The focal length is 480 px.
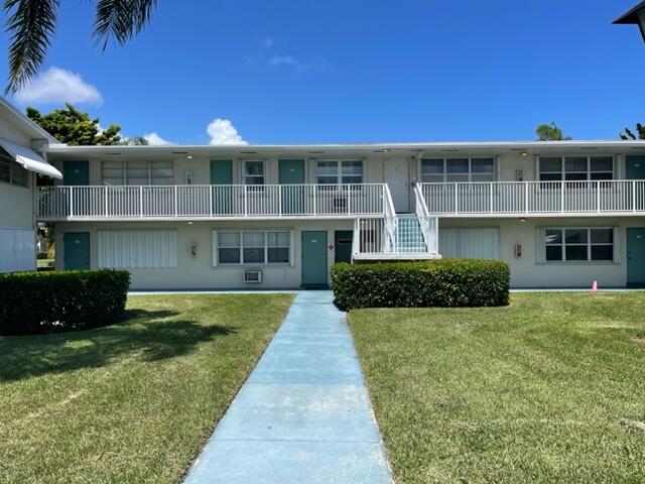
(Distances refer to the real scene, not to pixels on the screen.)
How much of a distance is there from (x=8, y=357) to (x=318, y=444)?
5655mm

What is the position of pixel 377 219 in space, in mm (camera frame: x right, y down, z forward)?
(1821, -752, 15961)

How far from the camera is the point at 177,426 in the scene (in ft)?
14.8

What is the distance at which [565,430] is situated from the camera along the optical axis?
14.3ft

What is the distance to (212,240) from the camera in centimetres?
1806

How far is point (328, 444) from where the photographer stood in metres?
4.23

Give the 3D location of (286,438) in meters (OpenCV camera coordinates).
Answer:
(-0.33, 1.78, 4.38)

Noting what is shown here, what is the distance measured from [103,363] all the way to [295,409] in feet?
11.0

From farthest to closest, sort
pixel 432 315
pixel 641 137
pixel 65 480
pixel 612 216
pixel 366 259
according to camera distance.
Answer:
1. pixel 641 137
2. pixel 612 216
3. pixel 366 259
4. pixel 432 315
5. pixel 65 480

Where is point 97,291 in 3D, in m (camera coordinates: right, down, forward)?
(-4.61, 1.02, 9.86)

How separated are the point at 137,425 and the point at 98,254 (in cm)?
1514

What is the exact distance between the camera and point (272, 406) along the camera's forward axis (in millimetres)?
5219

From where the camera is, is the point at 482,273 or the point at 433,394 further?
the point at 482,273

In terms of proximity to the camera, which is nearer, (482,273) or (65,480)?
(65,480)

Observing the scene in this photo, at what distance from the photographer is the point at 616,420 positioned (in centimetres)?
458

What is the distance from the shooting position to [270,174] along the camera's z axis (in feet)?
59.4

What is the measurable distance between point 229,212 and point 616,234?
564 inches

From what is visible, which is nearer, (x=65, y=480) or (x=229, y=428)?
(x=65, y=480)

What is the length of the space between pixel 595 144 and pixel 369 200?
799 centimetres

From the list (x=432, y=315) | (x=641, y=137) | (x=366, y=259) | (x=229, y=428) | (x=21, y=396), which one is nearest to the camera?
(x=229, y=428)

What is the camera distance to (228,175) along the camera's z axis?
17969 millimetres

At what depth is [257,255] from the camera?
1825 cm

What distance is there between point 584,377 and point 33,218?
16.2m
